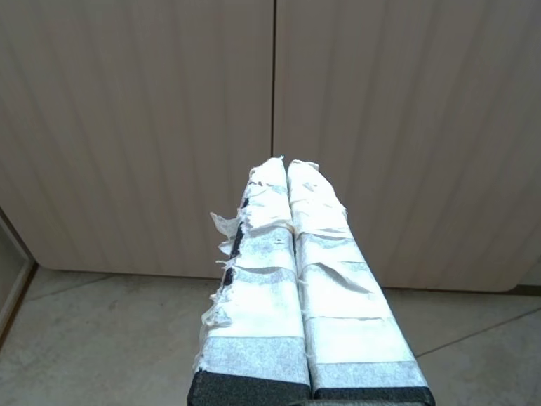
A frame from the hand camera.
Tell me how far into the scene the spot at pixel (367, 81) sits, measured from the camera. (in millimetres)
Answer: 500
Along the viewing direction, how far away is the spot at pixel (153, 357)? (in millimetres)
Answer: 776
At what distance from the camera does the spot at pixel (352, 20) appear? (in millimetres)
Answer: 447
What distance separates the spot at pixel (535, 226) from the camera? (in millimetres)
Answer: 675
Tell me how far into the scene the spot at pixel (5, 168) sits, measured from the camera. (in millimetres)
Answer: 627
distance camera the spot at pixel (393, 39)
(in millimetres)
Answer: 461
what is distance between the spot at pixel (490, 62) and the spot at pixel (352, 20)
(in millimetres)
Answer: 150
